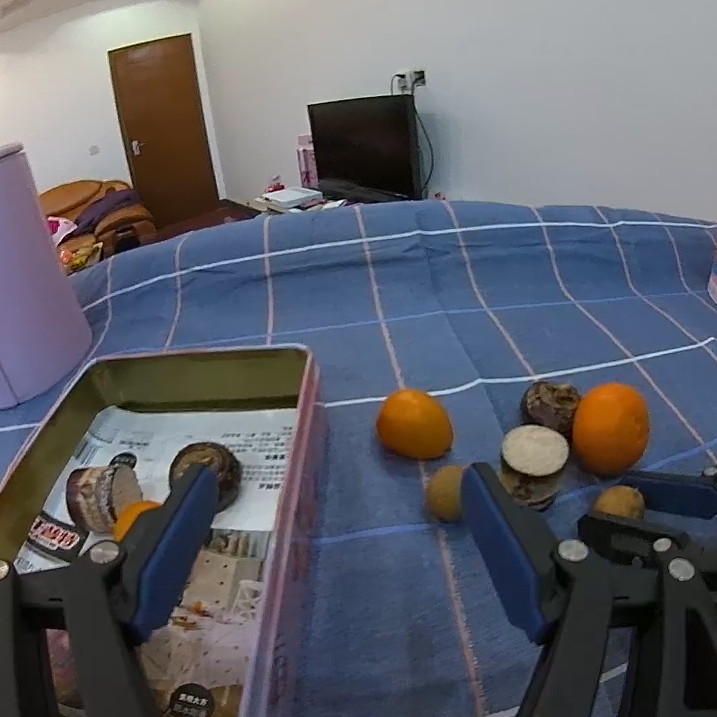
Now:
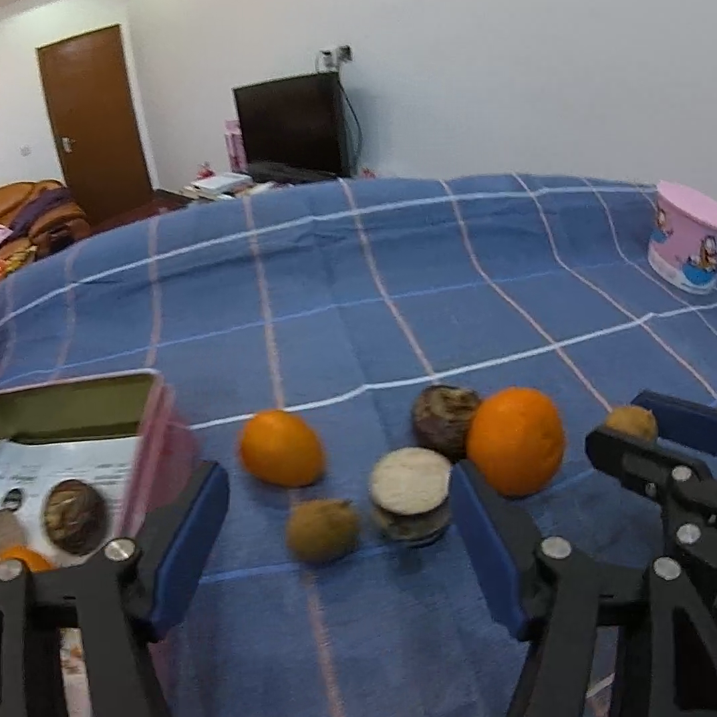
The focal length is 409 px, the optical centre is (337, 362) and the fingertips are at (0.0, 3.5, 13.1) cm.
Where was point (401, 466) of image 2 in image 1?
[525, 439]
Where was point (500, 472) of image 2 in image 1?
[602, 449]
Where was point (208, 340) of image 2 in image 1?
[324, 332]
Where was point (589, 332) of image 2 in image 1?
[661, 350]
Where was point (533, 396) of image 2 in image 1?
[626, 390]
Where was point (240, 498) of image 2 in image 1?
[372, 467]
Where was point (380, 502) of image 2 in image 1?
[512, 466]
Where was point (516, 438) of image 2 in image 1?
[614, 422]
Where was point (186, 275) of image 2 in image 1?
[297, 273]
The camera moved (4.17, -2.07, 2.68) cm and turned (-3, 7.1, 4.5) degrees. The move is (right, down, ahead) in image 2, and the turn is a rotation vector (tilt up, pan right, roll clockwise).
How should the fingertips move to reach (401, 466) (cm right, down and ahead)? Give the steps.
Same point in image 1: (525, 439)
Lens distortion: too large to triangulate
Estimated depth ≈ 15.4 cm
Right of the camera = (x - centre x) · depth / focal length = (401 - 337) · 15.4 / 409 = 2.4 cm
Down from the camera = (y - centre y) · depth / focal length = (466 - 362) · 15.4 / 409 = 3.9 cm
Offset = (right, down, depth) - fingertips = (2.4, 3.9, 15.4) - (0.0, 3.5, 13.1) = (2.4, 0.4, 2.3) cm
Is that point where the fingertips would close? no
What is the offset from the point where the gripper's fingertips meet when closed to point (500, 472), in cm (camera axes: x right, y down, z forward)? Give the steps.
Same point in image 1: (602, 449)
Lens distortion: noticeable, but triangulation still works here
Corrected for the turn = (602, 449) rotated by (3, -7.1, -4.5) degrees = (538, 404)
Parallax in y = 404 - 472 = -68 px
Pixels from centre = 404 - 362 = 42 px
Depth = (focal length · move down - pixels from centre · move ahead) / parallax = (409 · (-2.07) - 42 · 2.68) / (-68) = (-846.63 - 112.56) / (-68) = -959.19 / (-68) = 14.1 cm
Right of the camera ≈ 6.1 cm
Down from the camera ≈ 4.1 cm
Offset = (right, down, depth) - fingertips = (6.1, 4.1, 14.1) - (0.0, 3.5, 13.1) = (6.1, 0.6, 1.0) cm
Is that point where the fingertips would close? no
